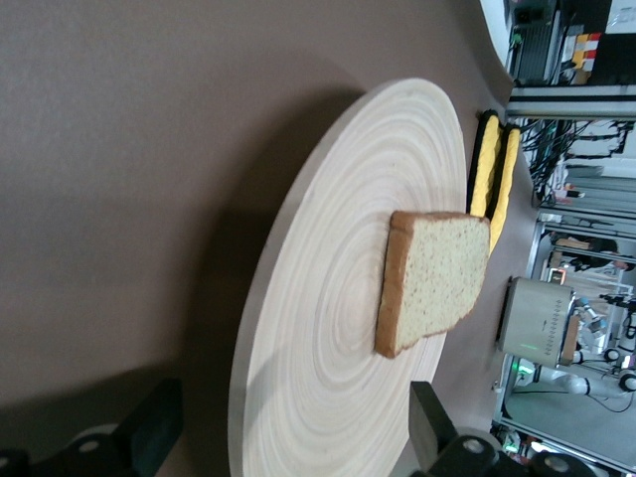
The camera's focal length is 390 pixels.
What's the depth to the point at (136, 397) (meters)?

0.142 meters

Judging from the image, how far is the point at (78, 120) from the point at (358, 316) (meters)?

0.199 meters

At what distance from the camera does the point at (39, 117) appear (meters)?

0.099 meters

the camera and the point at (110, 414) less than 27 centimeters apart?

Yes

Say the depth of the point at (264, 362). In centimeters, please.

17.1 centimeters

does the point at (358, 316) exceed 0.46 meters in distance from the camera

No

